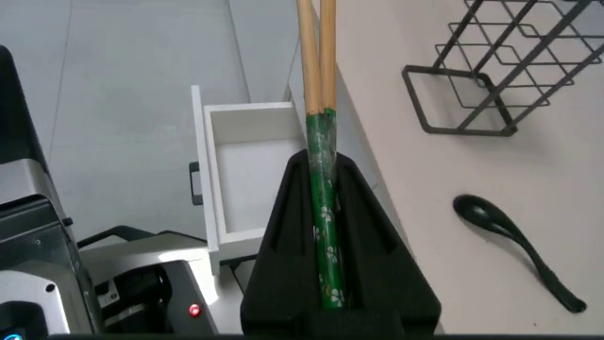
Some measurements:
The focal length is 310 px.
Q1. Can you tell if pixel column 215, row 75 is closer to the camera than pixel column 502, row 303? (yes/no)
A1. no

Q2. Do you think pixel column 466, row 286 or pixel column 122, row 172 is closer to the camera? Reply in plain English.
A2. That's pixel column 466, row 286.

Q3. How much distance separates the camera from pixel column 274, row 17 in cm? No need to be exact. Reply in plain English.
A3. About 83 cm from the camera.

